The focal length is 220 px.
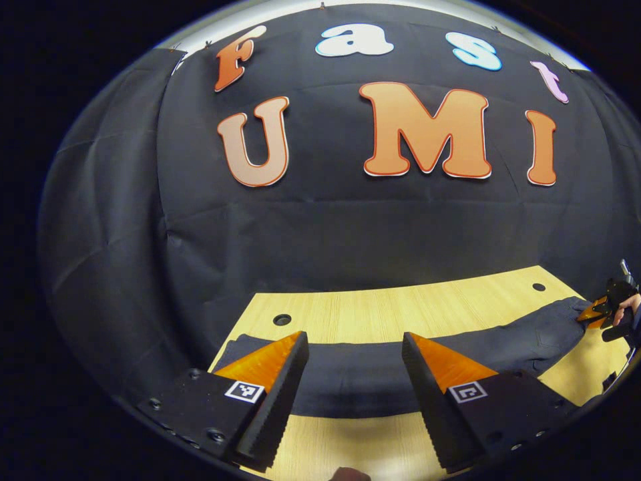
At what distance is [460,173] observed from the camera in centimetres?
46.0

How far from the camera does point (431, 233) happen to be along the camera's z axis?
554 mm

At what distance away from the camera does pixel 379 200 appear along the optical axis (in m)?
0.544

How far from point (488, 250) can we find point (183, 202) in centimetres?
106.5

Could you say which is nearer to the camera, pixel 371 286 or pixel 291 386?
pixel 291 386

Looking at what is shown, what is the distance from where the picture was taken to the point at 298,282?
27.63 inches

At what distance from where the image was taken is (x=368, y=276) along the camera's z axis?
25.66 inches

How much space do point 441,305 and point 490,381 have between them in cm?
55.1

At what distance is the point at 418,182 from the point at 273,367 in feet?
1.818

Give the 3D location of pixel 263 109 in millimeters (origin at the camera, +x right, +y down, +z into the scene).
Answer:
(-184, -426, 495)

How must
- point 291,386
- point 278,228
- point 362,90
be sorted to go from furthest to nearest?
point 278,228
point 362,90
point 291,386

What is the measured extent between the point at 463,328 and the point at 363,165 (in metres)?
0.543

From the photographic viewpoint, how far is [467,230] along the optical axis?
0.526 m

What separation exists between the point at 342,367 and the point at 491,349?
326mm

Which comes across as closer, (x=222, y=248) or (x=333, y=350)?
(x=333, y=350)

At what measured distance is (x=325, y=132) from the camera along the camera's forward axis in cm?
50.0

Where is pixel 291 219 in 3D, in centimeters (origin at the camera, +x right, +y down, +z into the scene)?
(-8.5, -6.9, 61.1)

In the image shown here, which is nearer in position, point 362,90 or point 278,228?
point 362,90

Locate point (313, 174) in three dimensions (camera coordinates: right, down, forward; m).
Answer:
(-0.023, -0.202, 0.551)

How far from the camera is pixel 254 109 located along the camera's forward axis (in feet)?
1.642

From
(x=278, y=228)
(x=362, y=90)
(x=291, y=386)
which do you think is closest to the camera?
(x=291, y=386)

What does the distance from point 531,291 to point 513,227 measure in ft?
0.854

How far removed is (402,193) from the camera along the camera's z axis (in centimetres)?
52.4
